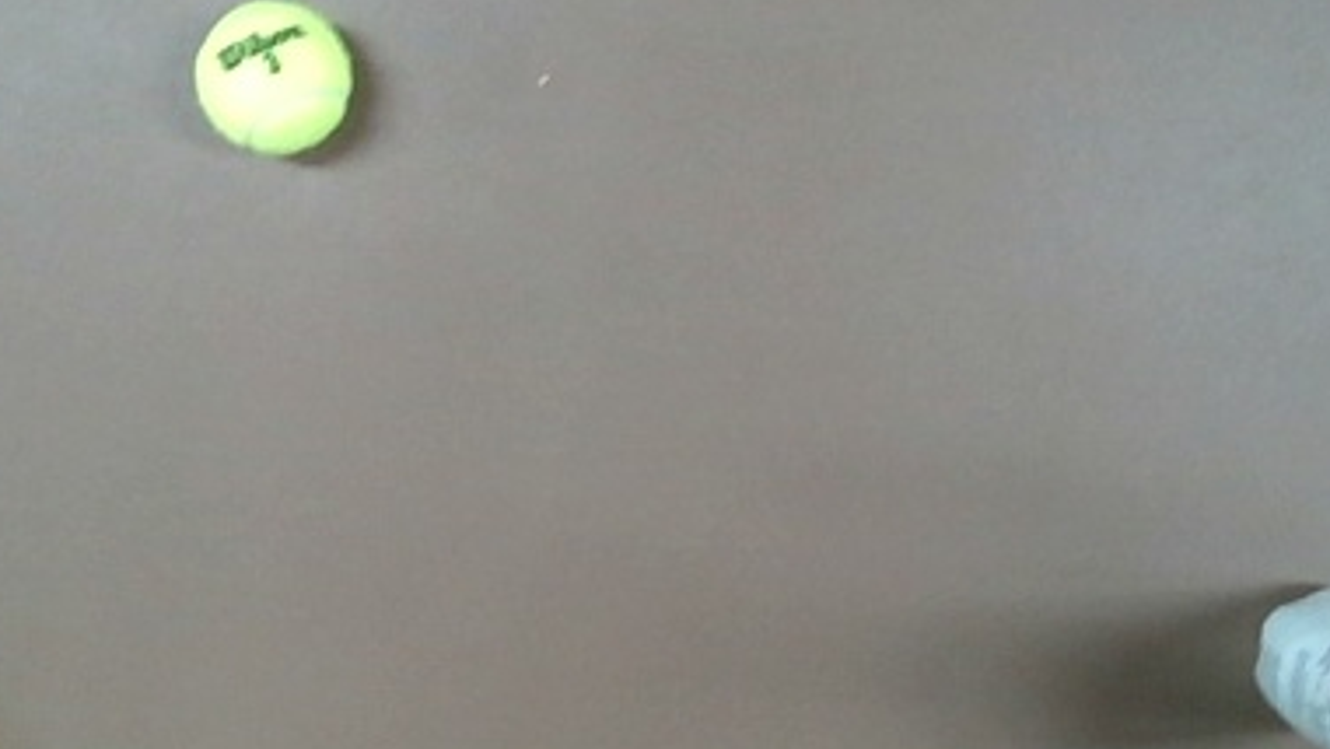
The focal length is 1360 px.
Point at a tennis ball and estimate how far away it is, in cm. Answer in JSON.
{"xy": [271, 71], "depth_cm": 59.1}
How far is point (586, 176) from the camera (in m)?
0.655
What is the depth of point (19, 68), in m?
0.655
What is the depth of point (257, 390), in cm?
67.1
